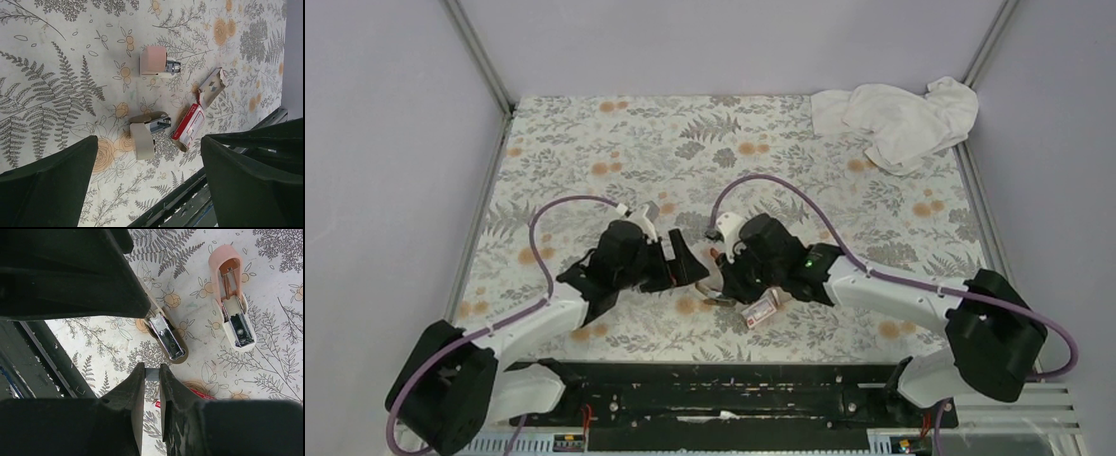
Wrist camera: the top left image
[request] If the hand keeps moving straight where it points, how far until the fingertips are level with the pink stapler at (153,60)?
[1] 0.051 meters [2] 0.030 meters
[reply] [1] 0.051 meters
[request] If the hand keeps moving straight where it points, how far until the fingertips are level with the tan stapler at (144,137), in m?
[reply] 0.008 meters.
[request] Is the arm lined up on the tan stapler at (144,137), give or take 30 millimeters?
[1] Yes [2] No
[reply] [1] Yes
